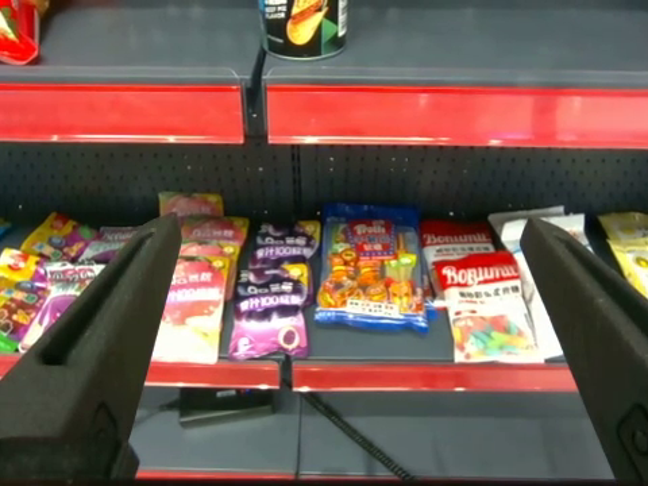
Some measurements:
> From the camera, how far is pixel (467, 448)? Answer in inches.
Pixel (467, 448) appears at a camera distance of 34.0 inches.
> I'd like the distance from the camera to pixel (417, 242). Answer in inches.
From the lens, pixel (417, 242) is about 27.4 inches away.
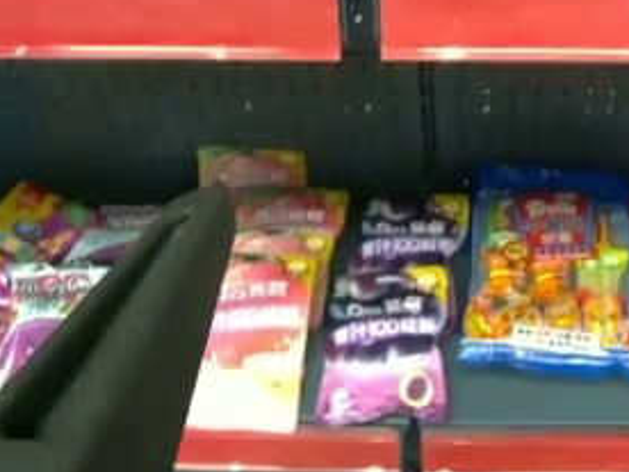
> From the camera, how far is pixel (172, 108)? Answer in inches.
Pixel (172, 108) appears at a camera distance of 30.5 inches.
> I'd like the distance from the camera to pixel (156, 466). Answer in inches.
From the lens, pixel (156, 466) is about 3.9 inches away.
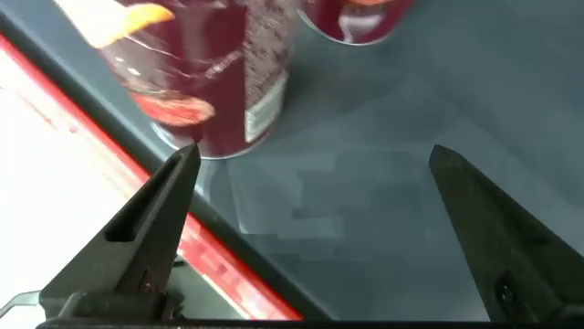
> From the camera, how far is pixel (429, 146)? Answer in inches.
Pixel (429, 146) appears at a camera distance of 6.3 inches.
> I'd like the distance from the camera to pixel (241, 165). Answer in inches.
From the lens, pixel (241, 165) is about 5.7 inches away.
